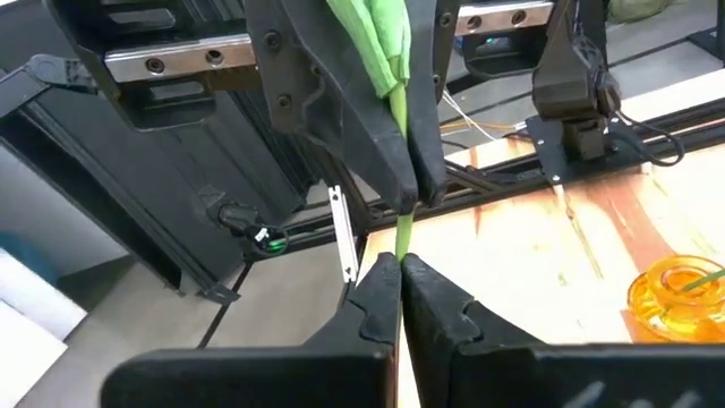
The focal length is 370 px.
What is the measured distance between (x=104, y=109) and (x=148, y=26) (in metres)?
2.125

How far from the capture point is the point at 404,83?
0.329 feet

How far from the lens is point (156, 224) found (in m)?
2.057

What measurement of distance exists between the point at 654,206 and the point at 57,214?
160.06 inches

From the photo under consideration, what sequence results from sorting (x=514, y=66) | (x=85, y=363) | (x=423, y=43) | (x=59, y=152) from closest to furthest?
(x=423, y=43) < (x=514, y=66) < (x=59, y=152) < (x=85, y=363)

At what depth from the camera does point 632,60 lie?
2.346 metres

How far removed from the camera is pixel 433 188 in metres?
0.093

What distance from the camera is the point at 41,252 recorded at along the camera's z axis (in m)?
3.340

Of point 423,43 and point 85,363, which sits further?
point 85,363

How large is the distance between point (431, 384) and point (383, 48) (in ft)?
0.255

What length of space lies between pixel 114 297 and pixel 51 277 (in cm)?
92.5

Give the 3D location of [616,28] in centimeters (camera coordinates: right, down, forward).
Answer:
(187.7, -133.0, 275.8)

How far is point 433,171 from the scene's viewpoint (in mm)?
94

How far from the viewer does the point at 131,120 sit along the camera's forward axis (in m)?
0.141

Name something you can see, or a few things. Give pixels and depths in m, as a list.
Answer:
- yellow vase [680, 288]: 0.255 m

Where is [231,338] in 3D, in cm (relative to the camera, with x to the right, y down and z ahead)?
(-74.5, 72.5, 197.3)

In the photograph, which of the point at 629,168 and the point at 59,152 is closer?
the point at 629,168

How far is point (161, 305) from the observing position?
261.8cm
